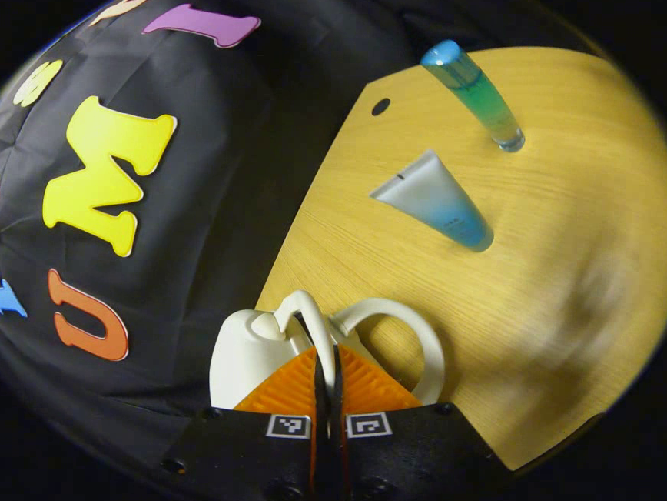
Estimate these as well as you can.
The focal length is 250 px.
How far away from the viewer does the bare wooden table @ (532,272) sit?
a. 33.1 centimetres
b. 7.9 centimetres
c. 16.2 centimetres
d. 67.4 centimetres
c.
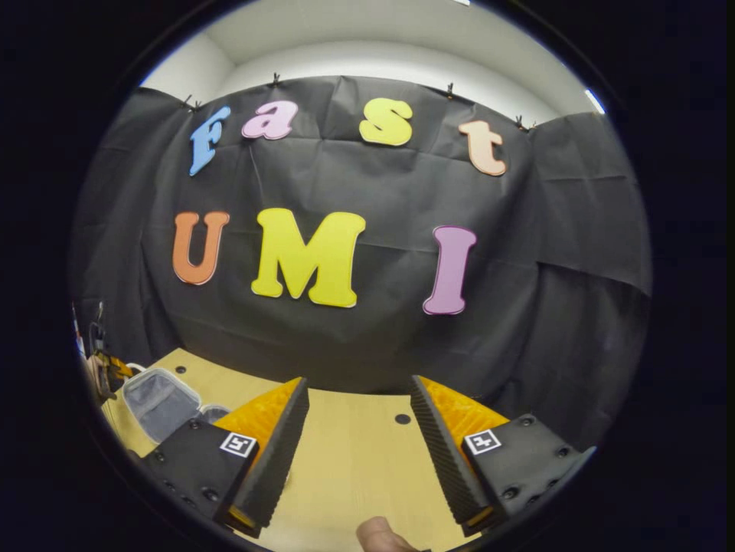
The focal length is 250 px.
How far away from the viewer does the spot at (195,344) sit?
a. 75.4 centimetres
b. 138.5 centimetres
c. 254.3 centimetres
a.
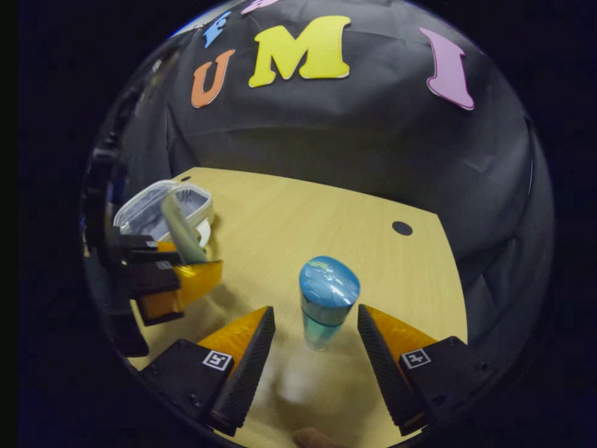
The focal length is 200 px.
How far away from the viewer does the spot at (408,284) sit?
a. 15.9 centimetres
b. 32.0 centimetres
b.
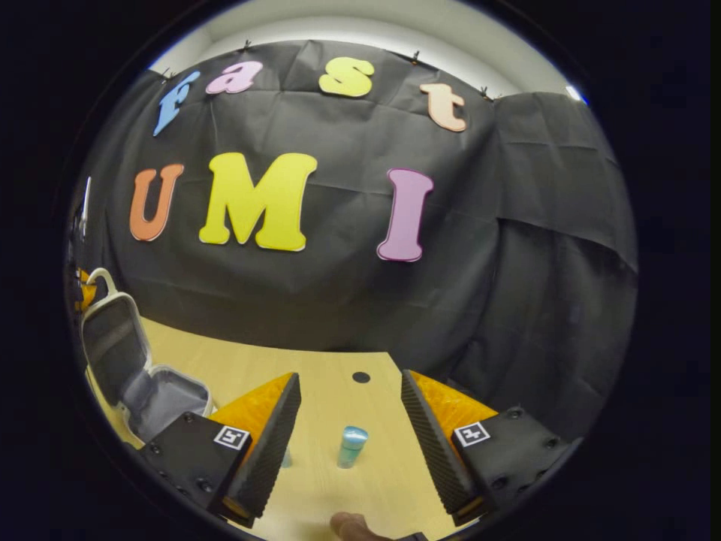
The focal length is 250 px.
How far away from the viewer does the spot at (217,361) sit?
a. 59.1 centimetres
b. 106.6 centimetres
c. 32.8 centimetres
a.
